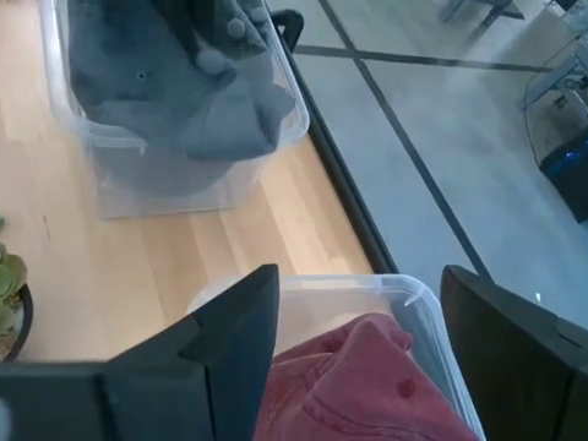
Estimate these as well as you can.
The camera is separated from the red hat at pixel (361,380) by 0.7 ft.
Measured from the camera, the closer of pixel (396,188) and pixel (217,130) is pixel (217,130).
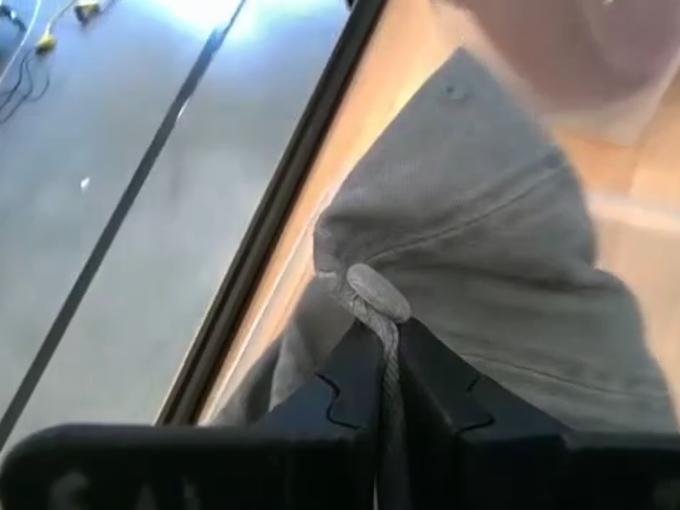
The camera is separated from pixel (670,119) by 1.1 ft.
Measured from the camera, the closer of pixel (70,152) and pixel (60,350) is pixel (60,350).
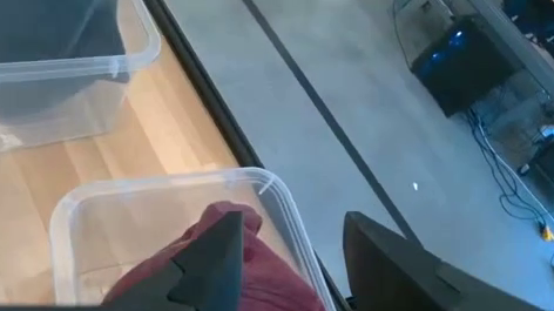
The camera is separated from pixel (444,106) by 8.7 ft.
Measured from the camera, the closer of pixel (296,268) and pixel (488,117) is pixel (296,268).
